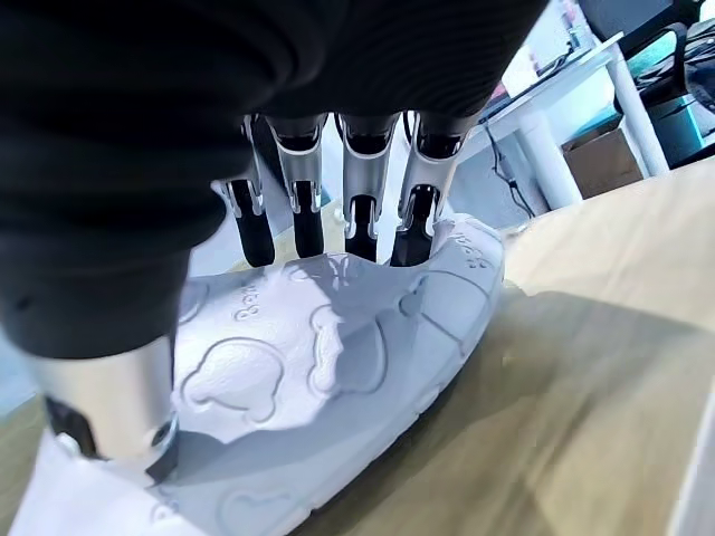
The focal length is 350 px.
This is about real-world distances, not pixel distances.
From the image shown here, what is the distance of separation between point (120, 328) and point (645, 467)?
97mm

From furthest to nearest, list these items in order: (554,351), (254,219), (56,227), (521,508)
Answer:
(254,219) → (554,351) → (521,508) → (56,227)

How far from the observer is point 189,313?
0.380ft

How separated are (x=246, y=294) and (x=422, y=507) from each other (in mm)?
80

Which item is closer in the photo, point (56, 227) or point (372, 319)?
point (56, 227)

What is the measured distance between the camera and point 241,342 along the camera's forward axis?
0.105 m

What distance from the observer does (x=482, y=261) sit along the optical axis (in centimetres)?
11.6

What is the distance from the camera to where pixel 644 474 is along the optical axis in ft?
0.214

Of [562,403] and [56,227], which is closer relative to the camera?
[56,227]

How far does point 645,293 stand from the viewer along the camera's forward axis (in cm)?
10.1

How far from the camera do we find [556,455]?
77 mm

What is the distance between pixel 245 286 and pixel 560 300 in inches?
4.21

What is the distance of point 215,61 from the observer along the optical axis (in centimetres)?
4.5

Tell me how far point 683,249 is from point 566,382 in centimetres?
6.2

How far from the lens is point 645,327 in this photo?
0.091m

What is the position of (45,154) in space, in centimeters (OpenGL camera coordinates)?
(-3.5, 1.5, -4.1)

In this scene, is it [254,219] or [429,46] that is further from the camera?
[254,219]

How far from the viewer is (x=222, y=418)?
90 millimetres

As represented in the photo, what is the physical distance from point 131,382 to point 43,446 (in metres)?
0.065

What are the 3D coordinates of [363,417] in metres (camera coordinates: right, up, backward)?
(0.006, -0.033, -0.087)

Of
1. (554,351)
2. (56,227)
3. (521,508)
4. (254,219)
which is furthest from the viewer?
(254,219)

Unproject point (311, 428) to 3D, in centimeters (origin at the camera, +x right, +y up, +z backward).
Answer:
(-0.7, -3.5, -8.7)

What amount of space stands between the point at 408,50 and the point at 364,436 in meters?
0.082
